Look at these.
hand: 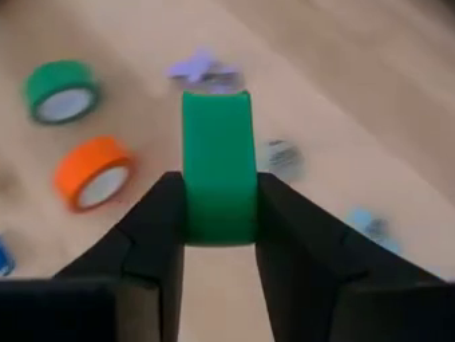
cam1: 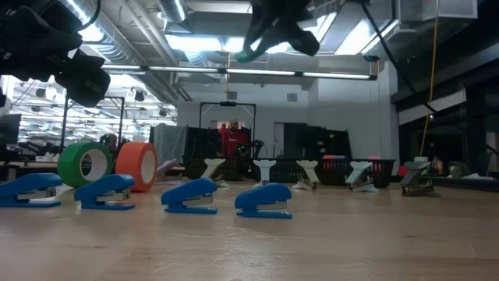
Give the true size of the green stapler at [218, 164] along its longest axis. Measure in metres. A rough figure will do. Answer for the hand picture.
0.04 meters
